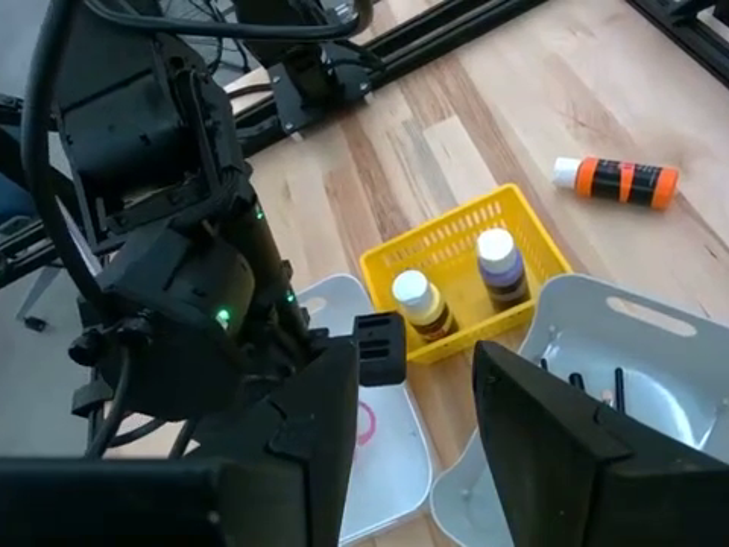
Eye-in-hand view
[request] Give me the range from the camera to pixel <518, 126>. Answer in a sentence.
[reply] The picture puts pixel <518, 126> at a depth of 20.9 in.
[request] Give me the range from the camera to pixel <306, 290>. Answer in a sentence.
[reply] The picture puts pixel <306, 290> at a depth of 16.8 in.
[request] Give me the range from the camera to pixel <676, 401>. Answer in a sentence.
[reply] The picture puts pixel <676, 401> at a depth of 14.0 in.
[request] Give me the range from the camera to pixel <545, 347>. Answer in a sentence.
[reply] The picture puts pixel <545, 347> at a depth of 15.8 in.
[request] Give me the range from the camera to pixel <31, 438>. Answer in a sentence.
[reply] The picture puts pixel <31, 438> at a depth of 69.6 in.
[request] Give me the range from the camera to pixel <450, 389>. Answer in a sentence.
[reply] The picture puts pixel <450, 389> at a depth of 16.6 in.
